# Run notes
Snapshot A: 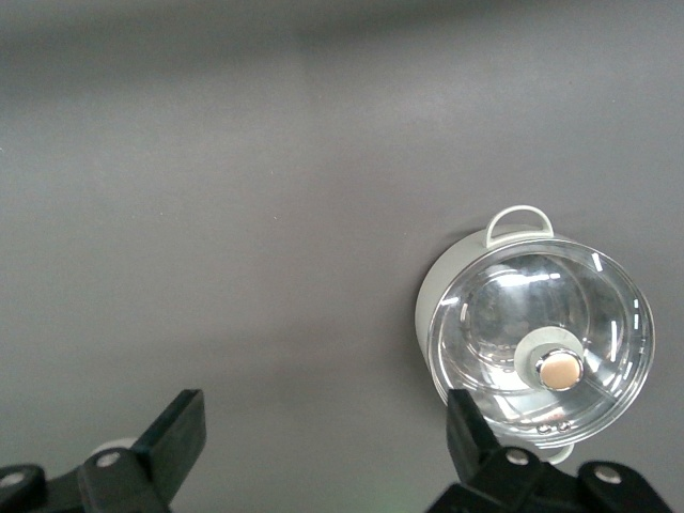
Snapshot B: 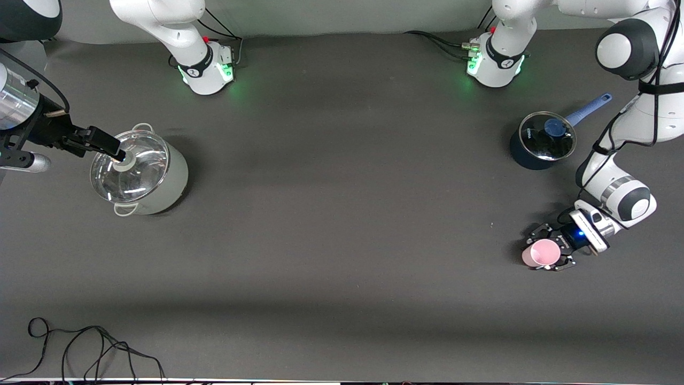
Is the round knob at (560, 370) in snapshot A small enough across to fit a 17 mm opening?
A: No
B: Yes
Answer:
A
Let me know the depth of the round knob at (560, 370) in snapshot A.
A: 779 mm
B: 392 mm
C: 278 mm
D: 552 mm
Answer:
B
